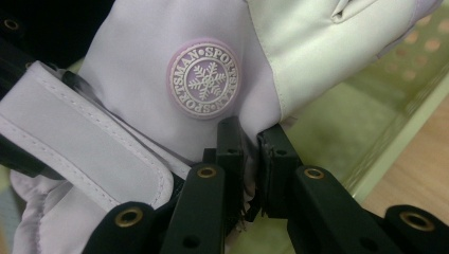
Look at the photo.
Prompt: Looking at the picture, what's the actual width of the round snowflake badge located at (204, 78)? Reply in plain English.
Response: To fit around the round snowflake badge located at (204, 78), the fingers should spread 29 mm.

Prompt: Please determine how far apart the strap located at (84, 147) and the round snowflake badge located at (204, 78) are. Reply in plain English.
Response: The estimated distance from the round snowflake badge located at (204, 78) to the strap located at (84, 147) is 52 mm.

